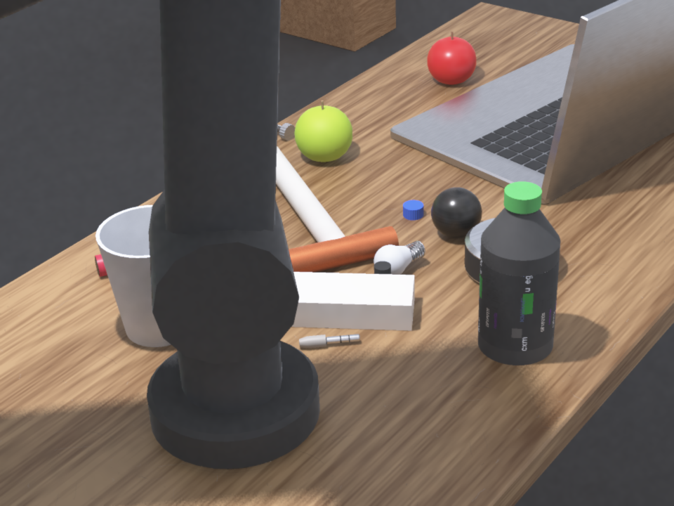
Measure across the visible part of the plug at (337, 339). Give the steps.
Real span ≈ 5.3 cm
Opposite edges: (299, 343), (360, 337)
Span in pixels = √((360 − 299)² + (343 − 337)²) = 61 px
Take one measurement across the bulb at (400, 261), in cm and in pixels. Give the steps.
Real span ≈ 2.4 cm
Opposite edges: (398, 246), (402, 272)
Span in pixels = √((402 − 398)² + (272 − 246)²) = 26 px
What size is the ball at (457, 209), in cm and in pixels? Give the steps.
Real span ≈ 4.9 cm
Opposite edges: (437, 229), (474, 194)
Span in pixels = √((474 − 437)² + (229 − 194)²) = 51 px
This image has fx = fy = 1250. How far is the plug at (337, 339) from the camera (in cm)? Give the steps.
Distance = focal length × real span / span in pixels = 1250 × 5.3 / 61 = 108.6 cm
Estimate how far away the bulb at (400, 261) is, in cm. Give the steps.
Distance = focal length × real span / span in pixels = 1250 × 2.4 / 26 = 115.4 cm
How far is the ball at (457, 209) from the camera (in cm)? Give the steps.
Distance = focal length × real span / span in pixels = 1250 × 4.9 / 51 = 120.1 cm
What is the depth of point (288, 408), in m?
0.970
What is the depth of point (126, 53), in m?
3.348
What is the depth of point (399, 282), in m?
1.127
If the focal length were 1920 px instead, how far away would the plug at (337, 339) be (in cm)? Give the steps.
Distance = focal length × real span / span in pixels = 1920 × 5.3 / 61 = 166.8 cm
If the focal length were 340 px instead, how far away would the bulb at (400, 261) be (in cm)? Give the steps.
Distance = focal length × real span / span in pixels = 340 × 2.4 / 26 = 31.4 cm
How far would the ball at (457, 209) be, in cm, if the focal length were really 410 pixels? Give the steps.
Distance = focal length × real span / span in pixels = 410 × 4.9 / 51 = 39.4 cm
